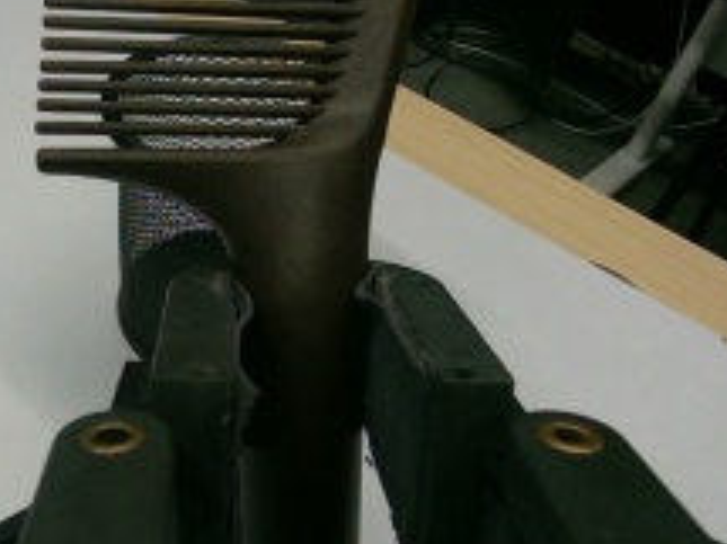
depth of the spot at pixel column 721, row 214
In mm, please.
Roughly 1595 millimetres from the viewpoint.
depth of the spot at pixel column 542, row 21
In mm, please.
Roughly 1722 millimetres from the viewpoint.
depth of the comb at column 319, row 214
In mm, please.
Roughly 85 millimetres from the viewpoint.
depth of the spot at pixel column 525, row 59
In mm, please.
Roughly 1815 millimetres from the viewpoint.
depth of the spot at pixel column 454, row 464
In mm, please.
Roughly 74 millimetres from the viewpoint.
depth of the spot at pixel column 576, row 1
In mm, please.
Roughly 1582 millimetres from the viewpoint.
